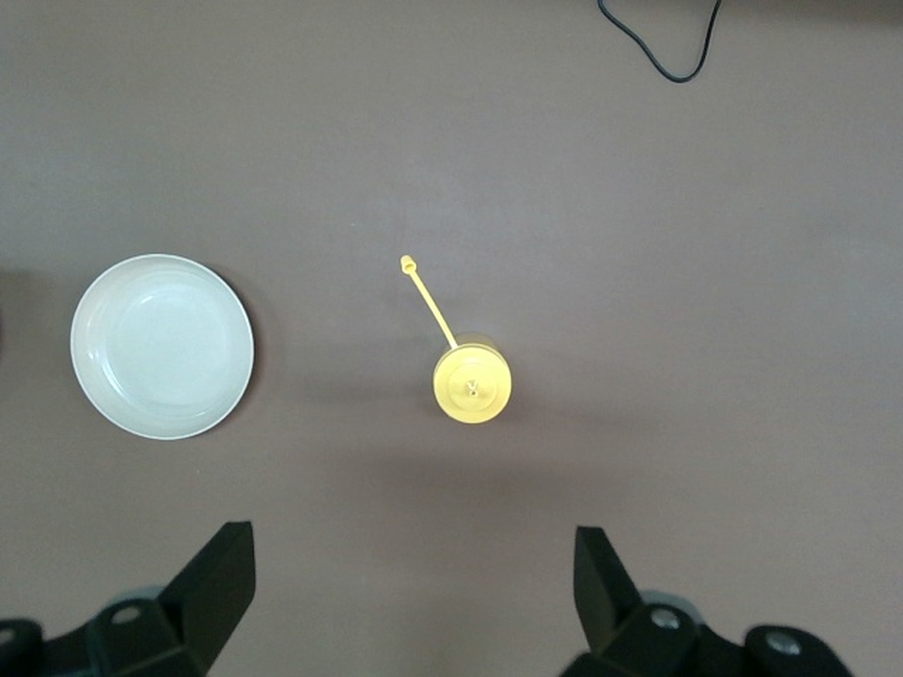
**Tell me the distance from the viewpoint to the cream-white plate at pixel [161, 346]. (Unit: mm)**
595

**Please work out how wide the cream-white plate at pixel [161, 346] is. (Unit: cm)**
19.6

